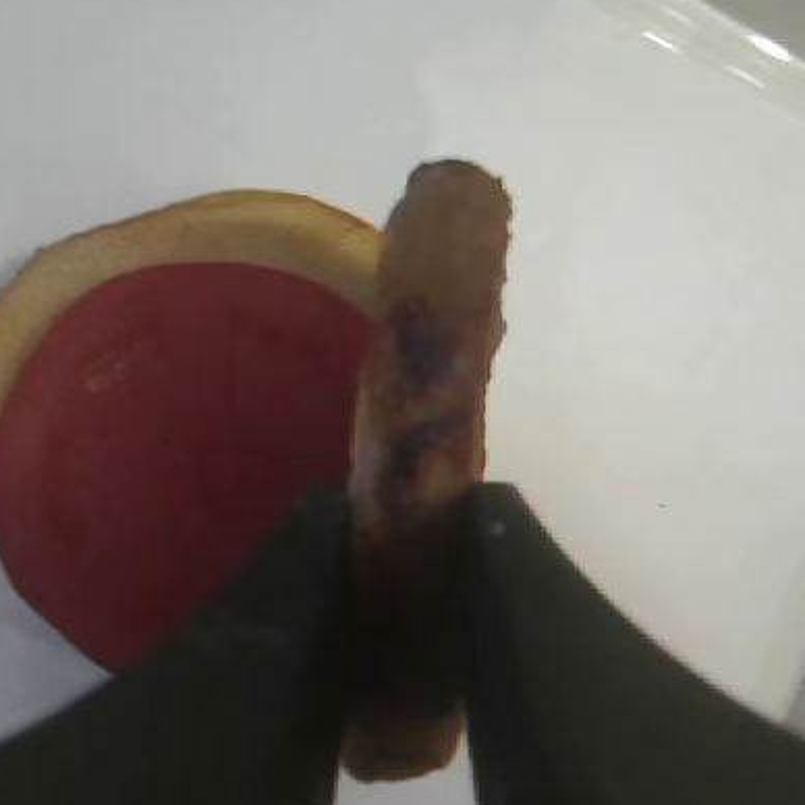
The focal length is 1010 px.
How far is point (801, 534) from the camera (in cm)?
24.0
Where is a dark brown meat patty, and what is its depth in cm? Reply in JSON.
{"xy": [438, 330], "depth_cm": 10.4}
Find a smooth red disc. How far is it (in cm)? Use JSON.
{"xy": [160, 457], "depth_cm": 18.6}
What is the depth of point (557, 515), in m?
0.228
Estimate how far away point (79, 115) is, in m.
0.207
